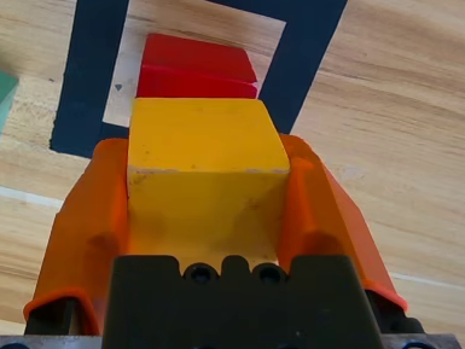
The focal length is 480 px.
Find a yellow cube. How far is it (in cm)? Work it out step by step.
Location: (207, 157)
Opposite edges: (128, 183), (285, 183)
Apparent size = 285 - 128 = 157 px
Actual size ≈ 4.0 cm
Distance from the camera = focal length * actual size / apparent size = 480 * 4.0 / 157 = 12.2 cm
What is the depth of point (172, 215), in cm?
12.6
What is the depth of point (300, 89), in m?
0.202
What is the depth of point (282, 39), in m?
0.192
